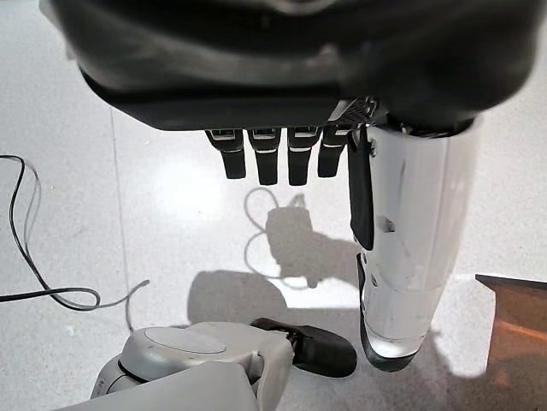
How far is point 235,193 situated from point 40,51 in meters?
0.656

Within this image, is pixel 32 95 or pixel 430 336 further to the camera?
pixel 32 95

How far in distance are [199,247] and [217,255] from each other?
39 mm

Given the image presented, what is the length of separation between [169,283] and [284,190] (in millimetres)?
277

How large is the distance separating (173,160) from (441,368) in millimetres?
618

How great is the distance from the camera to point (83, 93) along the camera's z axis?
651mm

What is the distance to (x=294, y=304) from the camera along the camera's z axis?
1.603 feet

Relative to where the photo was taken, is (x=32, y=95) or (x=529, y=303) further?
(x=32, y=95)

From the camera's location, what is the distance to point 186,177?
0.571 m

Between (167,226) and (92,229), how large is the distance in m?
0.153

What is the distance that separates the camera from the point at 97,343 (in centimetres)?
49.1

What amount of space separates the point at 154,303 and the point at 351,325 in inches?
13.91

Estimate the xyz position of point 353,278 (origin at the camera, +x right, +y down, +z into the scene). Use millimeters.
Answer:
(127, 136, 493)

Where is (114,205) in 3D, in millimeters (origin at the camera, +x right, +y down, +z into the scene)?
(-343, 7, 567)

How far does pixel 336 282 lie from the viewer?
0.494m

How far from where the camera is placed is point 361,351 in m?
0.459

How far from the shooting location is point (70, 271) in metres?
0.529

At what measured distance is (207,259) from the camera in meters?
0.522

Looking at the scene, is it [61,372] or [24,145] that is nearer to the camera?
[61,372]

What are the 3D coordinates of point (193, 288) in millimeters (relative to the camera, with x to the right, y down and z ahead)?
(-162, 159, 508)

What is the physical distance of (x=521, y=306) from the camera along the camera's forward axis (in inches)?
17.99
